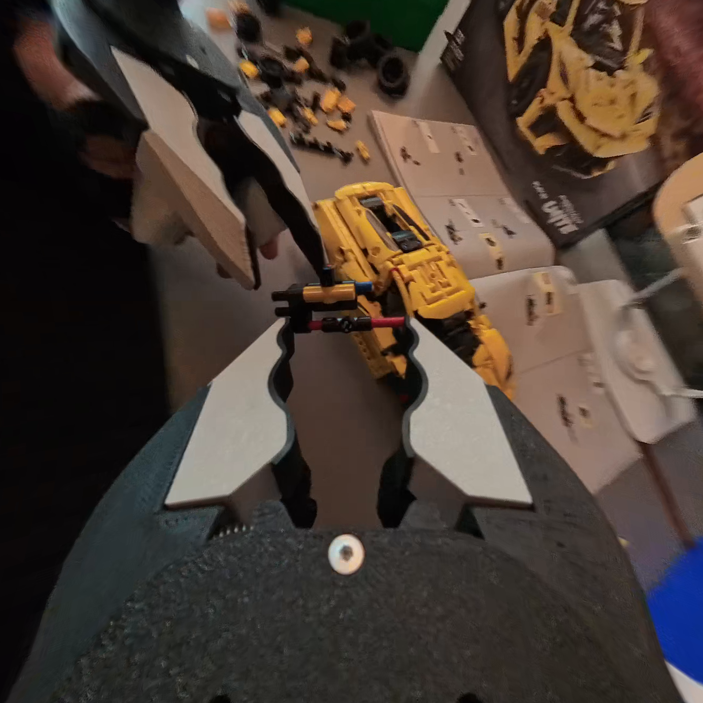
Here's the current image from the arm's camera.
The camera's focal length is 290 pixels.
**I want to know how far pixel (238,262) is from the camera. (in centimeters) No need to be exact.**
12cm.

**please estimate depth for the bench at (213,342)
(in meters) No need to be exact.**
0.23m.

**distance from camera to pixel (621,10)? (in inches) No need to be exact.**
13in.

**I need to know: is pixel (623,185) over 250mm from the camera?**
Yep.

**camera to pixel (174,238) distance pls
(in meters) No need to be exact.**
0.14m.

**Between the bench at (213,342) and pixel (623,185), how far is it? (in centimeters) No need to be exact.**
50cm.

